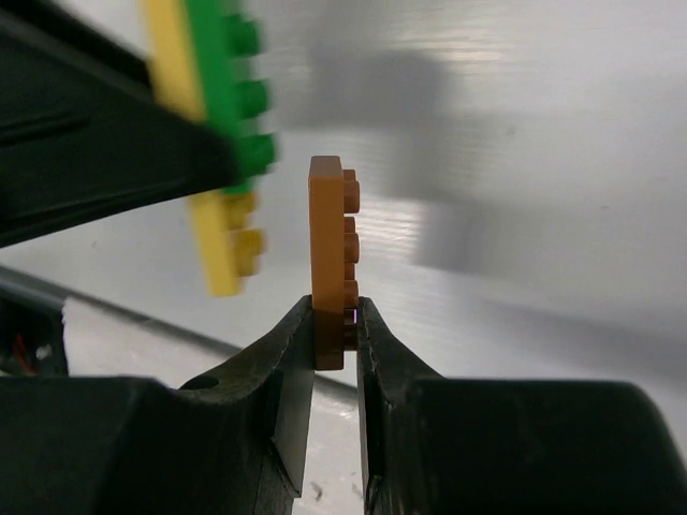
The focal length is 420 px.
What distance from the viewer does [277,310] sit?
24.9 cm

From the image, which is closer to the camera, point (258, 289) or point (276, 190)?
point (276, 190)

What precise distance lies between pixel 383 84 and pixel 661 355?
158mm

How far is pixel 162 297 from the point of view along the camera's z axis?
11.80 inches

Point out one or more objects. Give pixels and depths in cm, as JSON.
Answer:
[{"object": "orange-brown plate", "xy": [326, 236], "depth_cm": 12.2}]

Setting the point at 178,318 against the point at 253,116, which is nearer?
the point at 253,116

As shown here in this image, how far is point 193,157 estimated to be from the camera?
4.30 inches

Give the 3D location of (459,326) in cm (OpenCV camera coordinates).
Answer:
(5.0, 3.3, 19.7)

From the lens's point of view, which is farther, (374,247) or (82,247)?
(82,247)

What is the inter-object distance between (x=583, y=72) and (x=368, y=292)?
13.2cm

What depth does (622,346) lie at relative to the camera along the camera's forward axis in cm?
16.6

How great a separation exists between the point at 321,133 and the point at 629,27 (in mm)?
129

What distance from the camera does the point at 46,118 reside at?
0.10 metres

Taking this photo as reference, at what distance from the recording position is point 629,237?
156 millimetres

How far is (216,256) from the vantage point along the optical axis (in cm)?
12.7

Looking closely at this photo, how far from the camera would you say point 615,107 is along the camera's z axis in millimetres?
149

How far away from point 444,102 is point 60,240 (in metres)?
0.34

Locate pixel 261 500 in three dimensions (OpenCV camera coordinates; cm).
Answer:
(-1.5, 4.2, 7.1)
